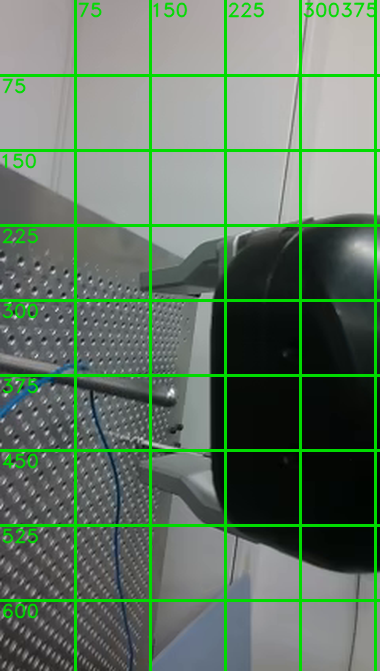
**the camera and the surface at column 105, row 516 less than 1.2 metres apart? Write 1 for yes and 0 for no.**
1

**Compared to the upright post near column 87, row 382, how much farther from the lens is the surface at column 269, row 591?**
1.04 metres

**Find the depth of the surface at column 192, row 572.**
1.26 metres

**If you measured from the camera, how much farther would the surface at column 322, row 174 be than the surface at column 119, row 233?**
0.73 metres

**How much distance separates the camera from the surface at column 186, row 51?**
1.29 metres

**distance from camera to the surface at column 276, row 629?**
1.31 metres

